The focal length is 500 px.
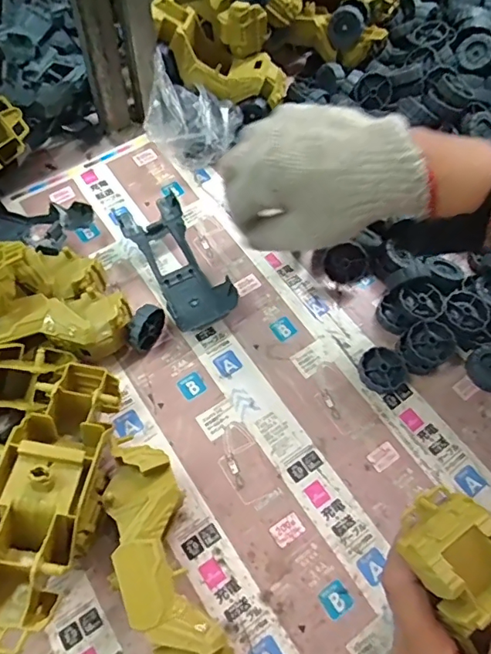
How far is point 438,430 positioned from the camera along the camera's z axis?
413mm

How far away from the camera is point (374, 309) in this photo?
1.511 ft

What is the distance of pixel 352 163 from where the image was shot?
319mm

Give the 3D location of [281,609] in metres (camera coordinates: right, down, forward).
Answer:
(0.025, 0.197, 0.347)

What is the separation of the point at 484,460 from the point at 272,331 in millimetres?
202

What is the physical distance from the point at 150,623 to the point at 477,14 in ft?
2.14

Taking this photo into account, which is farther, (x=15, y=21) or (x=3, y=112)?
(x=15, y=21)

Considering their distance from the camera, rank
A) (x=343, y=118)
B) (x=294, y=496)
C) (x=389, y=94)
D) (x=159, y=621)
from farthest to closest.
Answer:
(x=389, y=94) → (x=294, y=496) → (x=343, y=118) → (x=159, y=621)

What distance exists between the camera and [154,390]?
0.41 m

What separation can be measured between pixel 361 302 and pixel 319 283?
0.142 feet

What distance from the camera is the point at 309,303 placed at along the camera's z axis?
1.511 ft

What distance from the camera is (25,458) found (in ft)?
1.04

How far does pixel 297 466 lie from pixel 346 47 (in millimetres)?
465

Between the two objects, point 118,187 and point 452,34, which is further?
point 452,34

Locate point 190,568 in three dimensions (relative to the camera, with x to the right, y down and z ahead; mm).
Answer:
(-39, 172, 356)

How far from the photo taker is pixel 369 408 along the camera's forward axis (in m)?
0.42

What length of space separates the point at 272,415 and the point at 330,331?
9.6cm

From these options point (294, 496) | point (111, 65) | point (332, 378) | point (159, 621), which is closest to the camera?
point (159, 621)

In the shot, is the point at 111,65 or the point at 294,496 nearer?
the point at 294,496

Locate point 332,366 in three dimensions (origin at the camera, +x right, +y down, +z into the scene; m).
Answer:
(0.075, 0.034, 0.431)

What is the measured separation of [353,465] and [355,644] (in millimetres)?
121

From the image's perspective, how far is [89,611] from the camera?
342 mm

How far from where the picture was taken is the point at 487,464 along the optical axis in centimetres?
40.2
